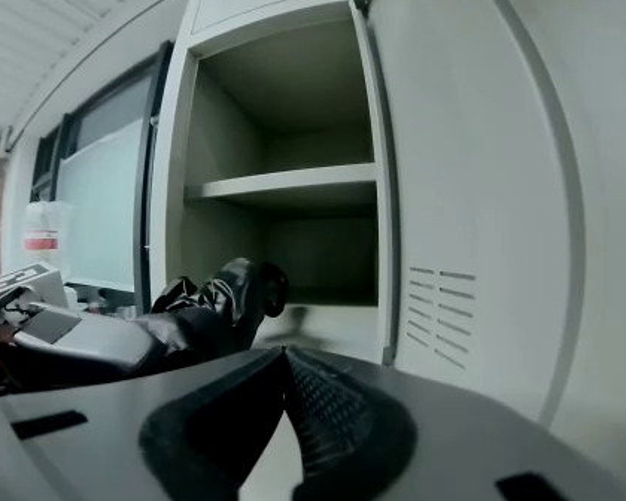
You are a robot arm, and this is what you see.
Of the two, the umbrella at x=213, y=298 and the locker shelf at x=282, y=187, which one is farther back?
The locker shelf sits farther back.

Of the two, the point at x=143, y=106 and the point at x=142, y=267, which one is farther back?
The point at x=143, y=106 sits farther back.

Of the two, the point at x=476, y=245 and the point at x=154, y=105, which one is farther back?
The point at x=154, y=105 sits farther back.

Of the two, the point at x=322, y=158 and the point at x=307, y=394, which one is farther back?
The point at x=322, y=158 sits farther back.

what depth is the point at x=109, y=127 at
I'd say 53.8 inches.

